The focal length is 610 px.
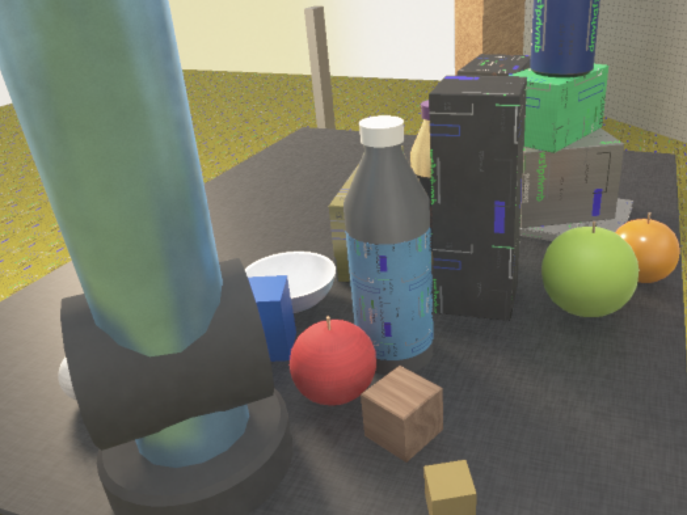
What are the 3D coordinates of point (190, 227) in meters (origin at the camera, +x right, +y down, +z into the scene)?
(-0.072, -0.014, 0.305)

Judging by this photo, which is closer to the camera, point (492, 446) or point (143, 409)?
point (143, 409)

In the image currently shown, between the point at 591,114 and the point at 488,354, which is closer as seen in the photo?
the point at 488,354

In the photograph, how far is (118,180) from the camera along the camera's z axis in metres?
0.270

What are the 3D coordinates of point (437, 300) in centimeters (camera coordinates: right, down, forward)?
(8.4, 3.9, 54.4)

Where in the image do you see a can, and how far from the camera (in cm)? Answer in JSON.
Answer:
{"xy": [565, 8], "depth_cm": 57.0}

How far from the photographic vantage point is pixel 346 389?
0.432m

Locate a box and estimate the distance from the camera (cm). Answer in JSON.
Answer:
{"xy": [572, 182], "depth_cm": 64.2}

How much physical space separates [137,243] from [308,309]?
30.0 centimetres

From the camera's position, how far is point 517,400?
0.441 meters

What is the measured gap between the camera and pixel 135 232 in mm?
287

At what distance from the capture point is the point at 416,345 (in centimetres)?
47.2

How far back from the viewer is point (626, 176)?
797 millimetres

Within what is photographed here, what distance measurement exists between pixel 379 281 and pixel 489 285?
125mm

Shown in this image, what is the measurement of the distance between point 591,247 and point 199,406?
1.066ft

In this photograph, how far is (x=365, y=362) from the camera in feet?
1.431

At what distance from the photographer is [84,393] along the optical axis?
325mm

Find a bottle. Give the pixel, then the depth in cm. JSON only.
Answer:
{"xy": [390, 249], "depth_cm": 42.9}

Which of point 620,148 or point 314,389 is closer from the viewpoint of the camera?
point 314,389

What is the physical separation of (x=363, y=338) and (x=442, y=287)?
0.120 m
